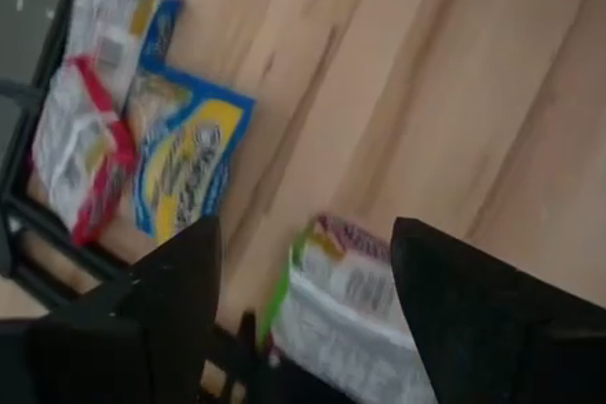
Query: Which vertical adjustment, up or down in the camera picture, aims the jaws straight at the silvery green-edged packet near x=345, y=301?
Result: Down.
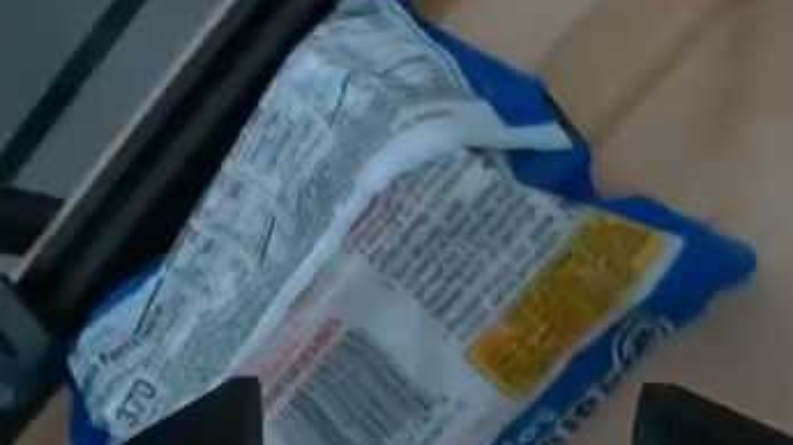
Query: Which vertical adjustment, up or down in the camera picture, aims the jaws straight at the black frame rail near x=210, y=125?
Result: Up.
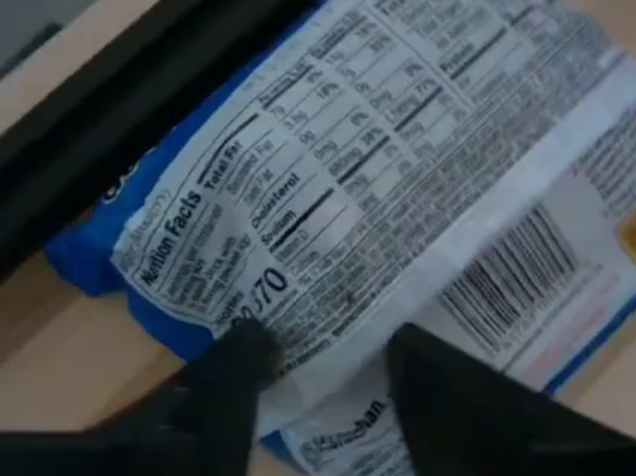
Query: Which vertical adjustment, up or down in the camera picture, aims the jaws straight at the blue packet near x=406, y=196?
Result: Up.
